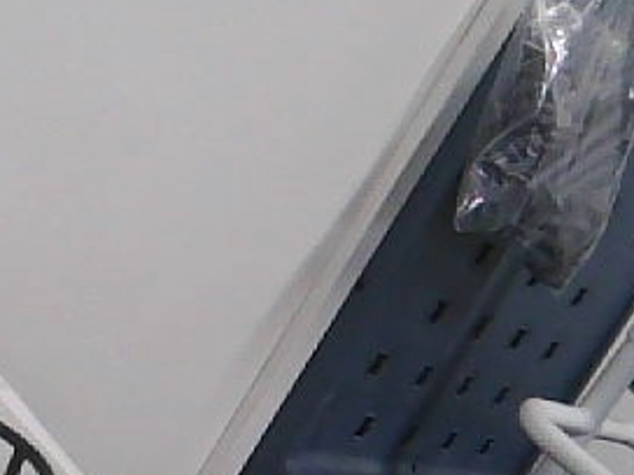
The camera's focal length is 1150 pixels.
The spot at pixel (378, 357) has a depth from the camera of 88.0 centimeters.
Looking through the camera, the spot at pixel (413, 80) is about 79.4 centimeters away.
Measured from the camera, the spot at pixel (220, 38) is 66.5 centimeters away.
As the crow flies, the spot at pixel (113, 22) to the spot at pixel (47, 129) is 6.6 centimeters.
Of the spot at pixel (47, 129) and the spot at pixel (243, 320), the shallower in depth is the spot at pixel (47, 129).
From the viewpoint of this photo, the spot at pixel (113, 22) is 61.4 centimeters away.
